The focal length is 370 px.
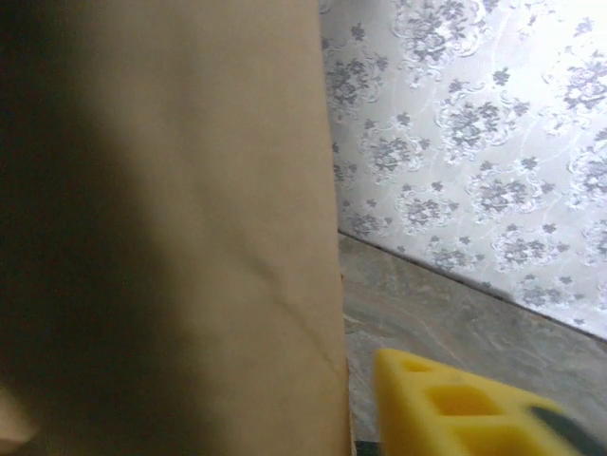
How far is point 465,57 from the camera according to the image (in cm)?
27.7

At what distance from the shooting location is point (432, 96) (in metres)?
0.312

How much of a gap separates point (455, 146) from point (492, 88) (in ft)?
0.210

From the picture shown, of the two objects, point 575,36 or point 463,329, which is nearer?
point 575,36

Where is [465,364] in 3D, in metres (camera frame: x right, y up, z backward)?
(0.188, -0.159, -0.431)

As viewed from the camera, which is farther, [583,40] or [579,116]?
[579,116]

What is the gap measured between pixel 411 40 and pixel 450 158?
0.118m

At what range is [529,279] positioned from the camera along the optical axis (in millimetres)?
436

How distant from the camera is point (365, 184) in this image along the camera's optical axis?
428 mm

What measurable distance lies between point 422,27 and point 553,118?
0.406 ft

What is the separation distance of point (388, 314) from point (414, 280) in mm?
63

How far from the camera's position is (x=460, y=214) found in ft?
1.315

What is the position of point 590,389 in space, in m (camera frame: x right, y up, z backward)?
(0.331, -0.186, -0.425)

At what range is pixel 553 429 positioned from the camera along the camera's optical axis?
56 mm

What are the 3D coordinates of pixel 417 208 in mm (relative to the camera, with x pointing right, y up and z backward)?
(129, 23, -422)

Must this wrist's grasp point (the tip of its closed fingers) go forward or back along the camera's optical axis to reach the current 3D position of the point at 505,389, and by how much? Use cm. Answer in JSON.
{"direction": "back", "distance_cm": 2.5}

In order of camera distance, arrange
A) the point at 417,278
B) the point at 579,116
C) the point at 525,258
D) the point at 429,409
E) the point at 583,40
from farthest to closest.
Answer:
1. the point at 417,278
2. the point at 525,258
3. the point at 579,116
4. the point at 583,40
5. the point at 429,409

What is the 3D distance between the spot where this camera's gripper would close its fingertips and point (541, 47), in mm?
277

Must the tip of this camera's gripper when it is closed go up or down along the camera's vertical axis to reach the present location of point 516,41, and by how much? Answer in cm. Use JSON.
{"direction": "up", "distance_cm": 16.5}

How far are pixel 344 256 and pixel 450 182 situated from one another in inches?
6.90

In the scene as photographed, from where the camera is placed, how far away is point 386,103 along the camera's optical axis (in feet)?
1.099

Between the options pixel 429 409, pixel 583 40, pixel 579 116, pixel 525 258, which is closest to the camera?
pixel 429 409

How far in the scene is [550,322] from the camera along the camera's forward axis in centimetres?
46.6

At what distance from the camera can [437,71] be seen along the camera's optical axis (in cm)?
29.4

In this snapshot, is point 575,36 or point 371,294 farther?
point 371,294

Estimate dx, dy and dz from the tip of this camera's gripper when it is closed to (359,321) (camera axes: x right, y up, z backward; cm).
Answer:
(6.6, -7.8, -35.7)
